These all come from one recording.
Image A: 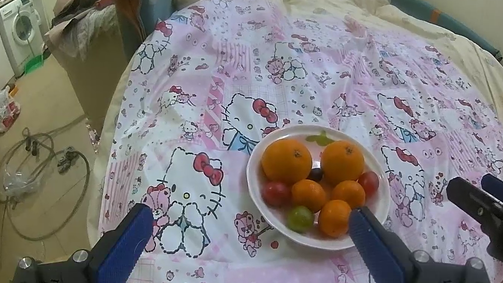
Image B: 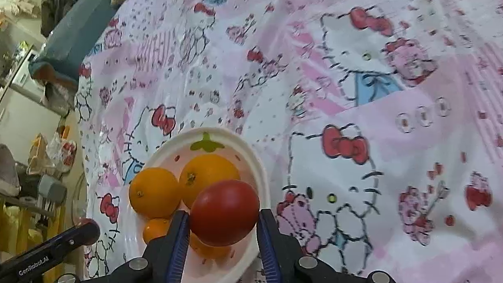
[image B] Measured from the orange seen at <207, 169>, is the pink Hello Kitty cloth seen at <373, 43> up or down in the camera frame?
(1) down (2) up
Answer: (2)
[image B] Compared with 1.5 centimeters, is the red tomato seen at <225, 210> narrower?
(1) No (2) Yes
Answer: (1)
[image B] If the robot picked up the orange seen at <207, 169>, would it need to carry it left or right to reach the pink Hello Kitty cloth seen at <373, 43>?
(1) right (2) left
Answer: (1)
